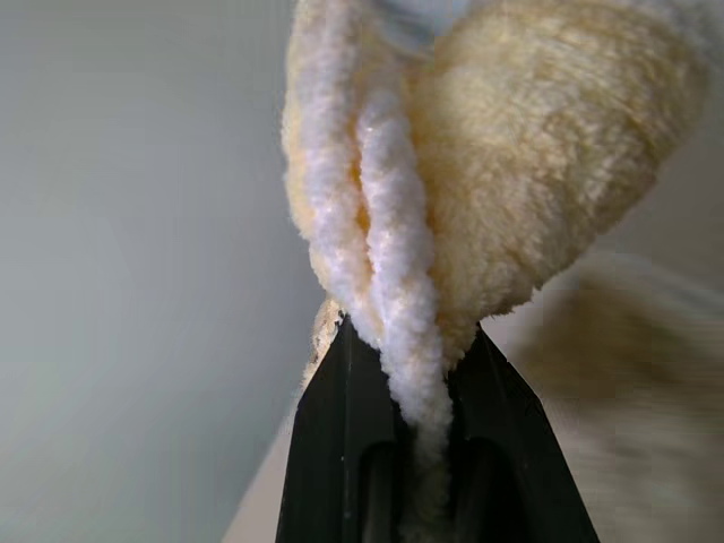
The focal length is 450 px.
Estimate how far from the lens point (438,163) is. Answer in centimeters. Roughly is fine. Just the number.
7

What distance separates point (630,190) from the camera? Answer in centimeters. Roughly is fine. Just the number.
7

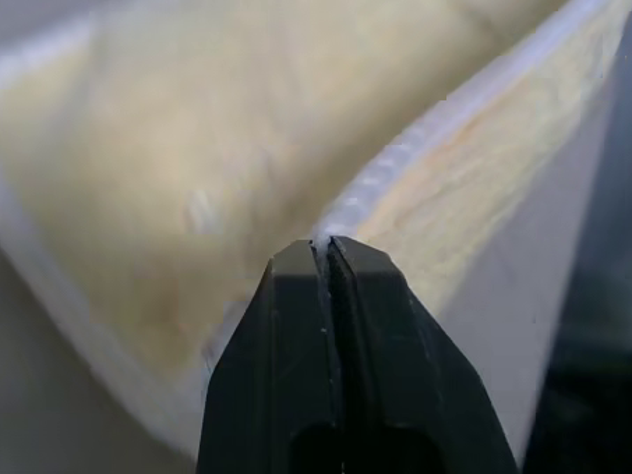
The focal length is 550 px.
Estimate how far from the lens point (522,360) is. Answer in centimeters. Roughly is fine. Just the number.
20

What distance separates point (348,418) from the camera? Answer in centimeters. Roughly is fine. Just the number.
7

